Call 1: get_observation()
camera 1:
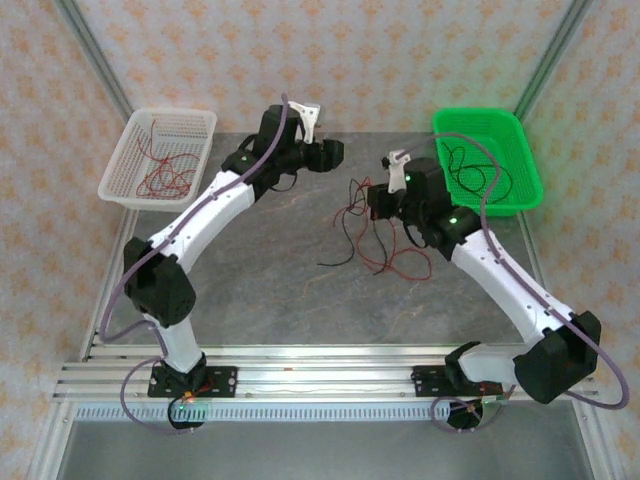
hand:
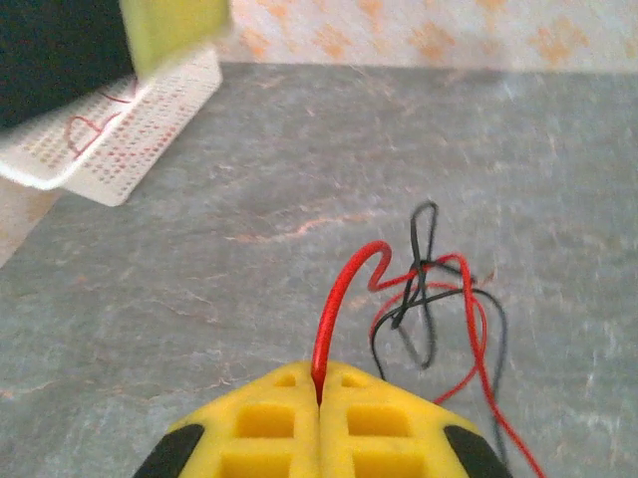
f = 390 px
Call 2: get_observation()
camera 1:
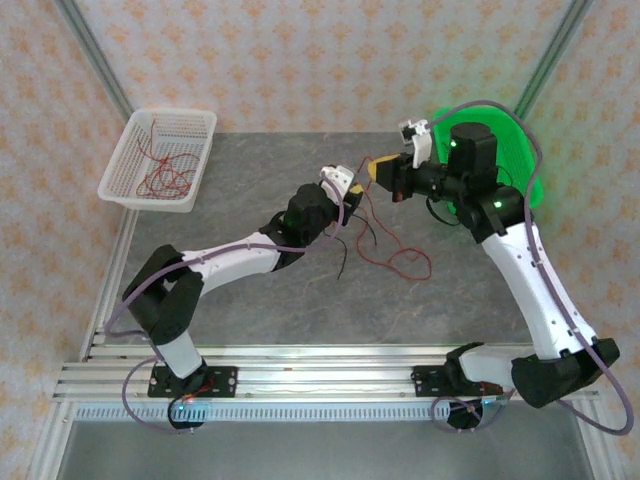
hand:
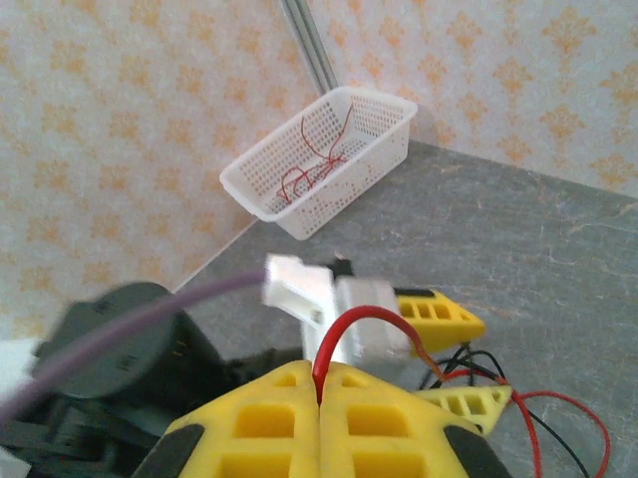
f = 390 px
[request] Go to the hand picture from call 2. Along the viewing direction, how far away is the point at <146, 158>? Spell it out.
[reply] seven hundred fifteen millimetres
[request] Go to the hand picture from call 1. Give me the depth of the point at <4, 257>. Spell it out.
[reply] five hundred eighty-nine millimetres
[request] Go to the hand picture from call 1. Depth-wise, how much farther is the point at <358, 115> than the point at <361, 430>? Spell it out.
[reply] four hundred forty millimetres
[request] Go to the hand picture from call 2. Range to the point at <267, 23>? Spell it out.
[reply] seven hundred sixty millimetres
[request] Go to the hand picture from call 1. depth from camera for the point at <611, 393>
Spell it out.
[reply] two hundred eighty-three millimetres
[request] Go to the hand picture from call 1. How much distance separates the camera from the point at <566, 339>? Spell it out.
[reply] three hundred nine millimetres
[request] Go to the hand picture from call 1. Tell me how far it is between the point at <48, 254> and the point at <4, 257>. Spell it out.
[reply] ninety-three millimetres
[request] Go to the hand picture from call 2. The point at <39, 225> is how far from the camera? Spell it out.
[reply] six hundred forty-nine millimetres
